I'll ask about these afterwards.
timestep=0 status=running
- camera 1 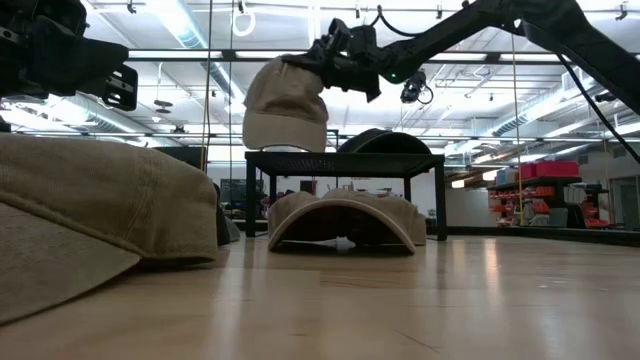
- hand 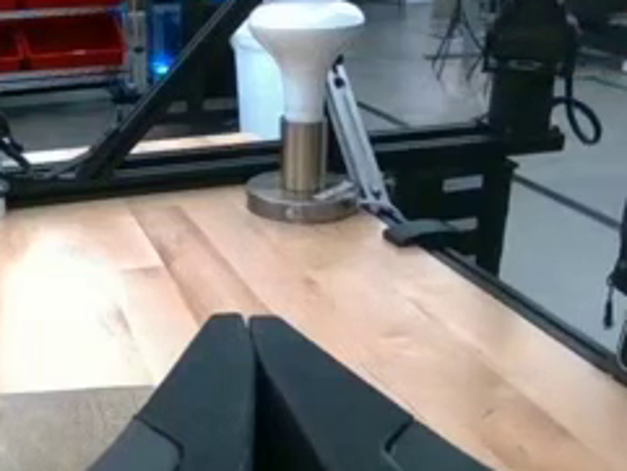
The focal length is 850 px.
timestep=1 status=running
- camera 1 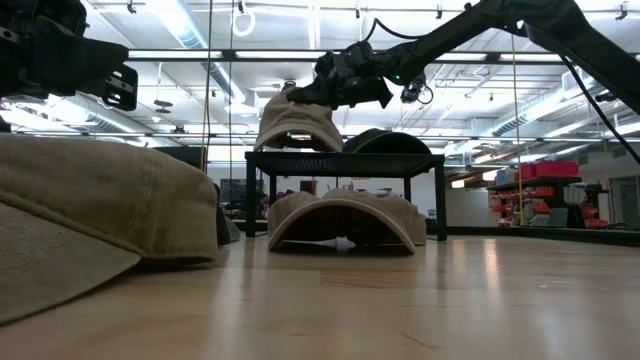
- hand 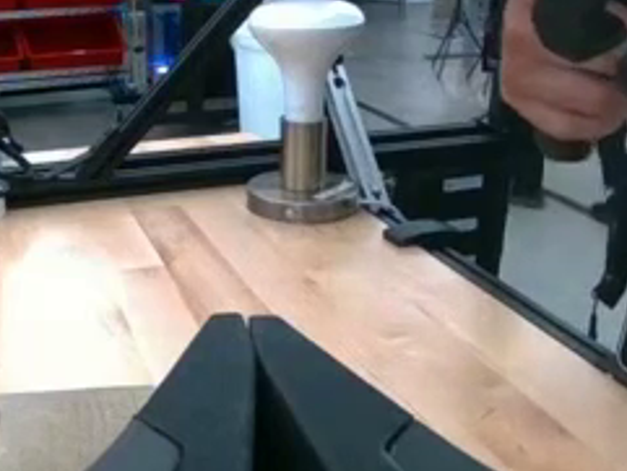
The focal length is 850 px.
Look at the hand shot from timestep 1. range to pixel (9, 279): 59 cm
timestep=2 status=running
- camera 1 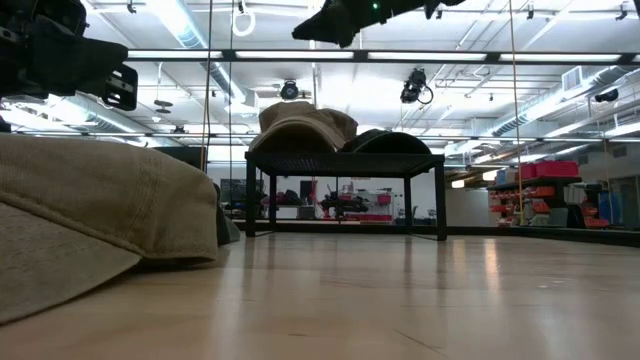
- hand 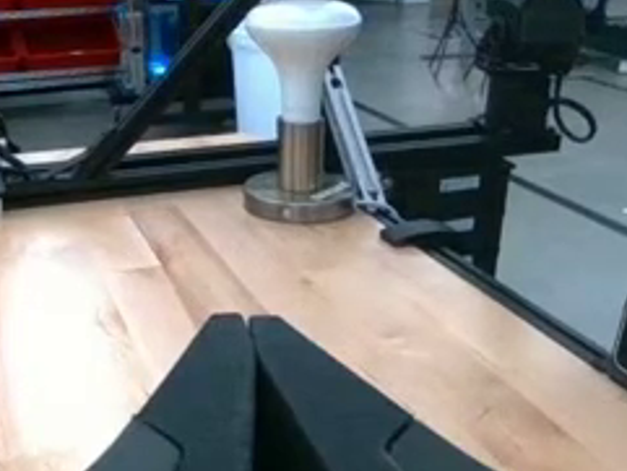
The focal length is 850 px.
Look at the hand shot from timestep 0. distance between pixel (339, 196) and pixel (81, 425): 38 cm
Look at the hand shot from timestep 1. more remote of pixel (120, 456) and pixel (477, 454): Pixel (477, 454)
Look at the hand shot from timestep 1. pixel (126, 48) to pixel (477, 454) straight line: 393 cm
